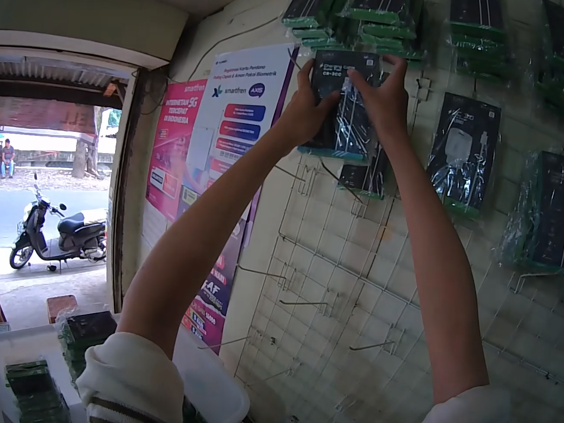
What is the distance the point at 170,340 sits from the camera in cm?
20.0

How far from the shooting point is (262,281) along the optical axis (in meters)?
0.720

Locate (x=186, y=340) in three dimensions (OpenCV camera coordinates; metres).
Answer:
(-0.316, 0.431, 0.768)

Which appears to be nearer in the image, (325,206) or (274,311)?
(325,206)

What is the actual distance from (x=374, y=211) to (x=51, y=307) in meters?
2.340

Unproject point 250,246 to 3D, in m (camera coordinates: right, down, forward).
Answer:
(-0.090, 0.101, 0.755)

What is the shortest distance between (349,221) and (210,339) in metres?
0.726

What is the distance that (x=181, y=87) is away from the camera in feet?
3.404

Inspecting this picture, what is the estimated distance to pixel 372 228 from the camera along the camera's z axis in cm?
53.0

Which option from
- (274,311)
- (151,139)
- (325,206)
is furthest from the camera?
(151,139)

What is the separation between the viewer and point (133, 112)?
3.718 feet

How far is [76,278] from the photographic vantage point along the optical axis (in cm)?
257.4

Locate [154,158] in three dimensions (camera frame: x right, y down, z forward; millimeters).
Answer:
(-636, -272, 1207)

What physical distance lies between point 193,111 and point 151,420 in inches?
41.02

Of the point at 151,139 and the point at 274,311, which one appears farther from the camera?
the point at 151,139

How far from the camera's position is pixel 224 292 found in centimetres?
83.4

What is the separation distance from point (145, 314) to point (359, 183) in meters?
0.416

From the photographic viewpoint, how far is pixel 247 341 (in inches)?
29.67

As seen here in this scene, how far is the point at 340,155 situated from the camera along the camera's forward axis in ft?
1.080

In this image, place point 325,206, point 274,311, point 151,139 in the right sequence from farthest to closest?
point 151,139 → point 274,311 → point 325,206

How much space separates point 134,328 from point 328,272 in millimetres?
478

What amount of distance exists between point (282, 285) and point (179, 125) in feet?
2.645
